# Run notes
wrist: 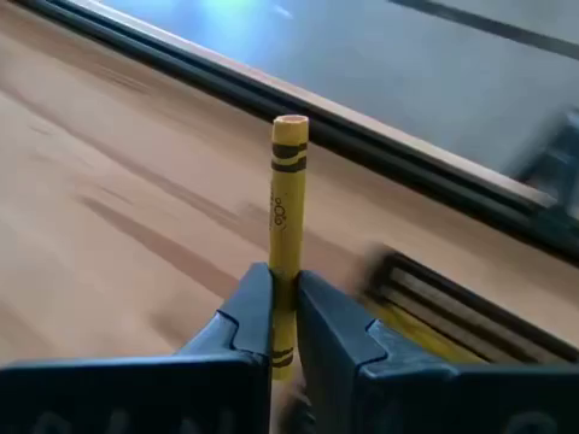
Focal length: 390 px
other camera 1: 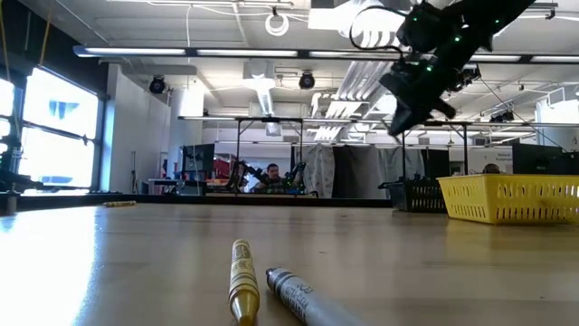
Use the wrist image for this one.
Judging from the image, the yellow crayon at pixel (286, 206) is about 7 centimeters long.
